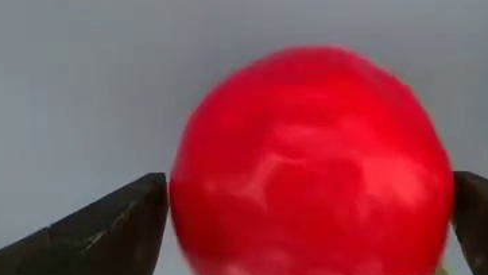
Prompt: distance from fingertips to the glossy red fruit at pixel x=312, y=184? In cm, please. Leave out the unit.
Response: 2.6

